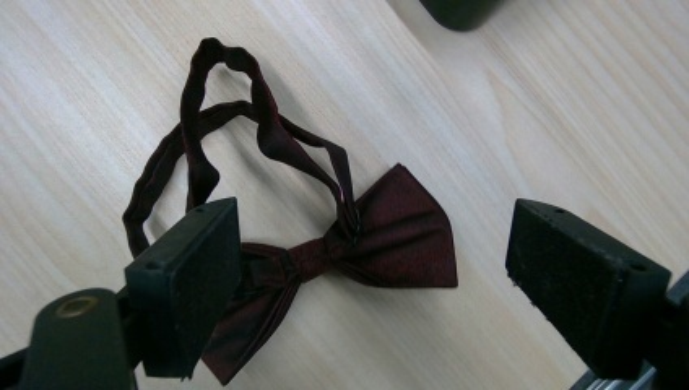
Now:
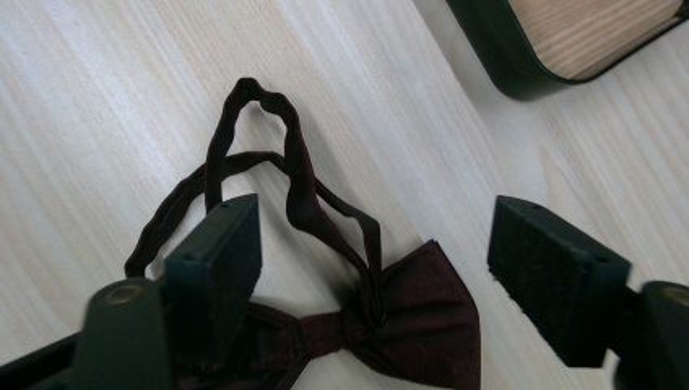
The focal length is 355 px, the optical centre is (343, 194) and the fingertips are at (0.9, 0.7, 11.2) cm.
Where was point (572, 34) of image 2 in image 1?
out of view
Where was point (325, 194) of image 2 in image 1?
[291, 128]
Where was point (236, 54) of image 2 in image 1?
[198, 25]
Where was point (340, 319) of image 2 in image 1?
[323, 242]
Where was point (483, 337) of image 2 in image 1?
[455, 239]
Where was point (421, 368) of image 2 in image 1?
[403, 274]
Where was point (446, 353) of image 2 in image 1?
[423, 257]
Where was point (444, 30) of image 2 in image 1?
out of view
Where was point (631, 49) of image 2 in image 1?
out of view
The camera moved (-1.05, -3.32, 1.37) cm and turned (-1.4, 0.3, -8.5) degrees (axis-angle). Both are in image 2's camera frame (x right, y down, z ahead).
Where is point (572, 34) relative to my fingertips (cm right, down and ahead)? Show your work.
Same point in image 1: out of view, so can't triangulate
Depth ≈ 15.2 cm
Right of the camera = (x − centre x) × depth / focal length = (572 − 343) × 15.2 / 355 = 9.8 cm
Down from the camera = (y − centre y) × depth / focal length = (34 − 194) × 15.2 / 355 = -6.9 cm
Offset = (right, down, depth) − fingertips = (9.8, -6.9, 15.2) − (0.9, 0.7, 11.2) = (8.9, -7.6, 4.0) cm
Between the fingers? no
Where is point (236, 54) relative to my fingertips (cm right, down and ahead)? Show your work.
Same point in image 1: (198, 25)
Lens distortion: small
Corrected for the turn = (198, 25) rotated by (1.4, -0.3, 8.5) degrees = (222, -6)
Shift in y = -6 − 54 = -60 px
Pixels from centre = -6 − 194 = -200 px
Depth = (focal length × move down − pixels from centre × move ahead) / shift = (355 × (-3.32) − (-200) × 1.37) / (-60) = (-1178.6 − (-274)) / (-60) = -904.6 / (-60) = 15.1 cm
Right of the camera = (x − centre x) × depth / focal length = (236 − 343) × 15.1 / 355 = -4.6 cm
Down from the camera = (y − centre y) × depth / focal length = (54 − 194) × 15.1 / 355 = -6.0 cm
Offset = (right, down, depth) − fingertips = (-4.6, -6.0, 15.1) − (0.9, 0.7, 11.2) = (-5.5, -6.7, 3.9) cm
Between the fingers? no
